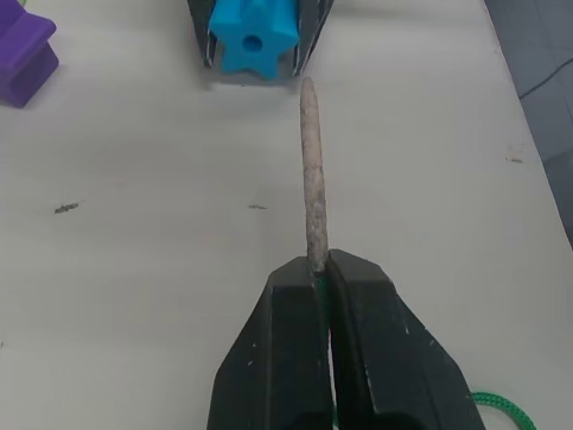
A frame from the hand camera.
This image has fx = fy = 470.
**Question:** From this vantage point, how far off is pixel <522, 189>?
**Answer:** 161 millimetres

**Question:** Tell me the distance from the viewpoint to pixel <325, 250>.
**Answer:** 95 millimetres

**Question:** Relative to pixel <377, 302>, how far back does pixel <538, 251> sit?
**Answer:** 74 millimetres

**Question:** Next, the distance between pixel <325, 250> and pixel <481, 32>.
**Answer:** 171 millimetres

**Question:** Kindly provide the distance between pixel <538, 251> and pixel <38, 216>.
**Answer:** 158 millimetres

